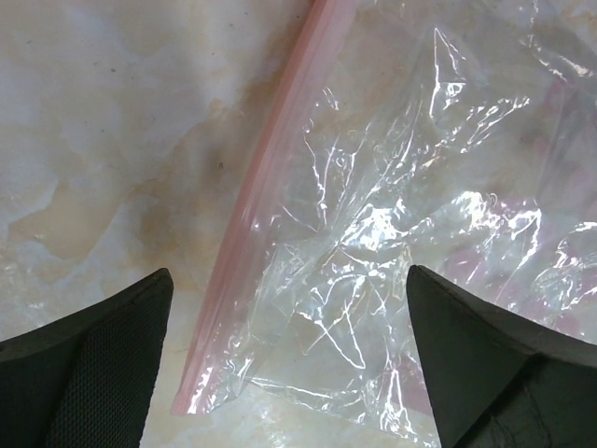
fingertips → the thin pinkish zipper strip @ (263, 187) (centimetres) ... 5.8
